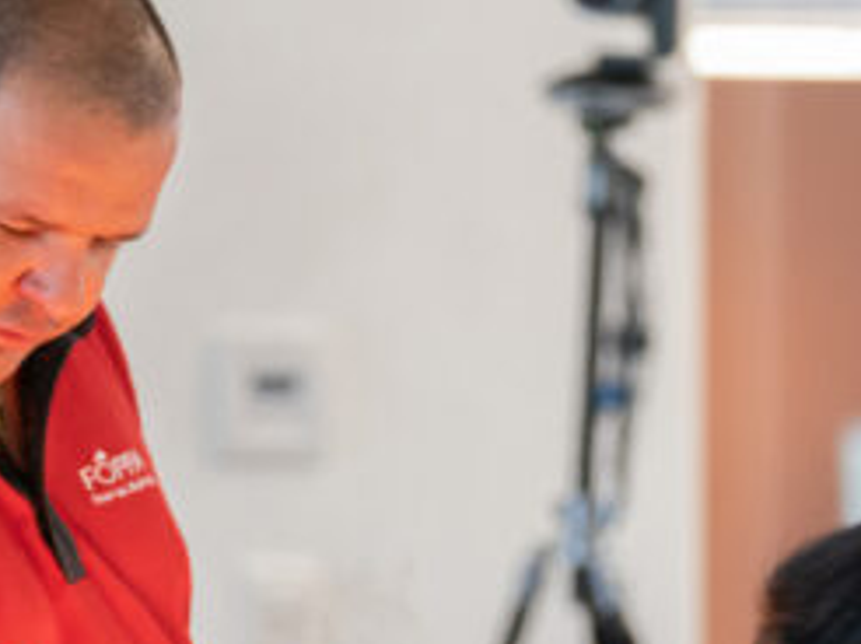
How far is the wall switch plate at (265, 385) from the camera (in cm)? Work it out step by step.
Endpoints: (265, 322), (265, 466)
True size ≈ 11.9 cm
Size in the image = 466 - 322 = 144 px
Focal length ≈ 6440 px
Depth = focal length × true size / size in the image = 6440 × 11.9 / 144 = 532.2 cm
